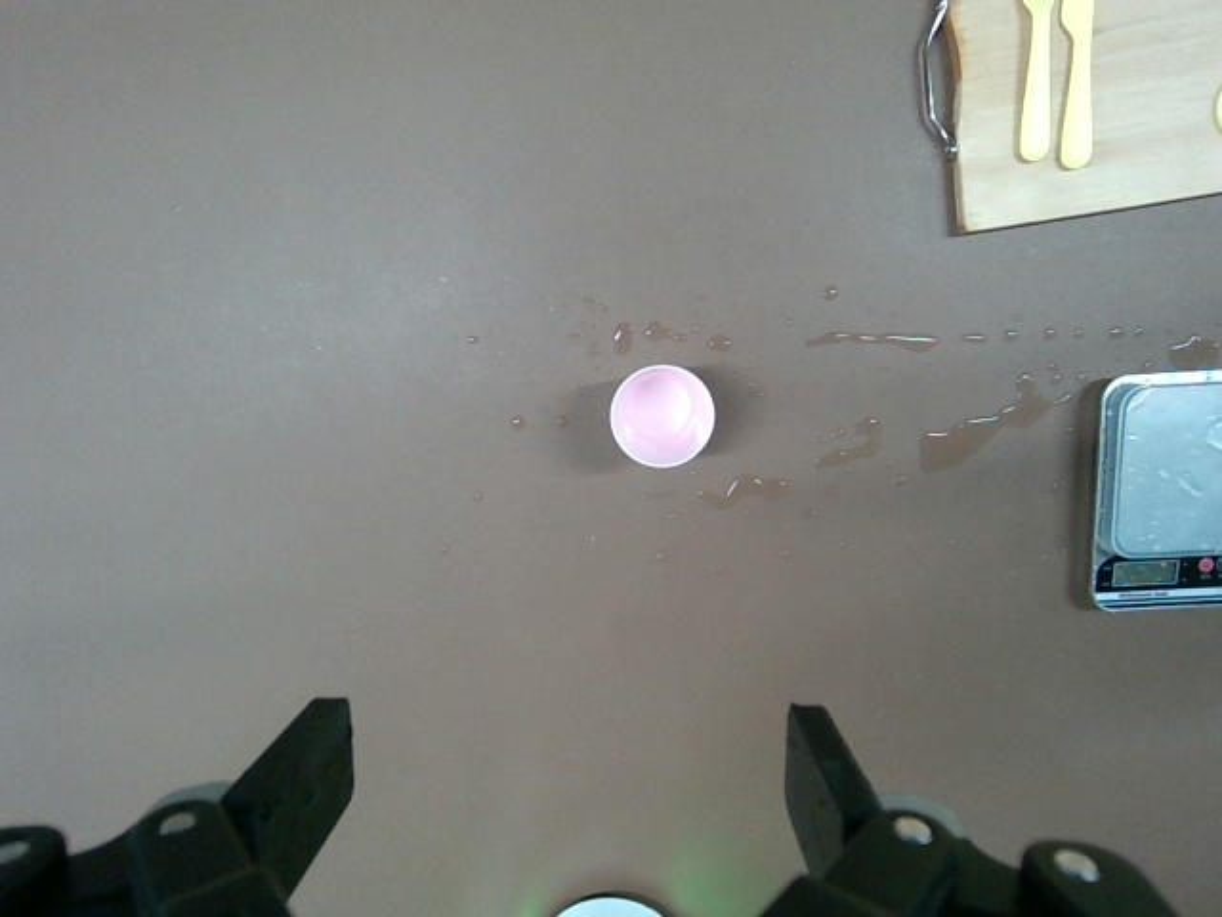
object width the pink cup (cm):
8
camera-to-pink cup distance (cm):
56
